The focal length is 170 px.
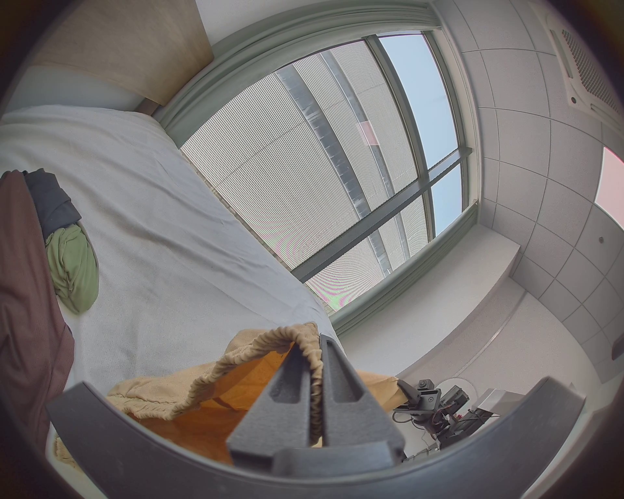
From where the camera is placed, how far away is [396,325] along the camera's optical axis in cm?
179.3

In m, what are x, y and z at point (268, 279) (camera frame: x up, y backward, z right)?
(-0.159, -0.871, -0.226)

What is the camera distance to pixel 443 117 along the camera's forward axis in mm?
1253

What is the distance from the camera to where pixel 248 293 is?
60.5cm

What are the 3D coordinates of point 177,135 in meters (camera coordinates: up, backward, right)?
(0.650, -0.683, -0.765)

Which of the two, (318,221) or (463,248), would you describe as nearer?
(318,221)

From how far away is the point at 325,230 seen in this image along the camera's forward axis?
1489 mm

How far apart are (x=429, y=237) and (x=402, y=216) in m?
0.78

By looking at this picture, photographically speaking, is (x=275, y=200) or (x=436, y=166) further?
(x=436, y=166)

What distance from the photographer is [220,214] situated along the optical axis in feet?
2.68

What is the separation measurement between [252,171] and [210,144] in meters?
0.33

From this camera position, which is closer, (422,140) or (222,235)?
(222,235)

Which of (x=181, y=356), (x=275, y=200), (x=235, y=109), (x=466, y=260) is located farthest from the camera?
(x=466, y=260)

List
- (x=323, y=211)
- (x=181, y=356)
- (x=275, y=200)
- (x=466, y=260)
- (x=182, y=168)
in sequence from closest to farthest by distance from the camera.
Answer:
(x=181, y=356) < (x=182, y=168) < (x=275, y=200) < (x=323, y=211) < (x=466, y=260)

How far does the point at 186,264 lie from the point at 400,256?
6.729 feet

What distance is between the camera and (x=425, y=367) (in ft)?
5.38

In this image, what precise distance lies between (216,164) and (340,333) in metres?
2.11

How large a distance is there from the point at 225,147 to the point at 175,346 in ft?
3.63

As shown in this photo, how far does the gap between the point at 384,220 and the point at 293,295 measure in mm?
1053

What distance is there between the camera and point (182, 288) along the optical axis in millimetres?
338

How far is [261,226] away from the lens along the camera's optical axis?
1.27 m

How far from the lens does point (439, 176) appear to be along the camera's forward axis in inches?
56.65

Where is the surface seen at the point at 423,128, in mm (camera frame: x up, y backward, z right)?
(1220, -1260, 1126)
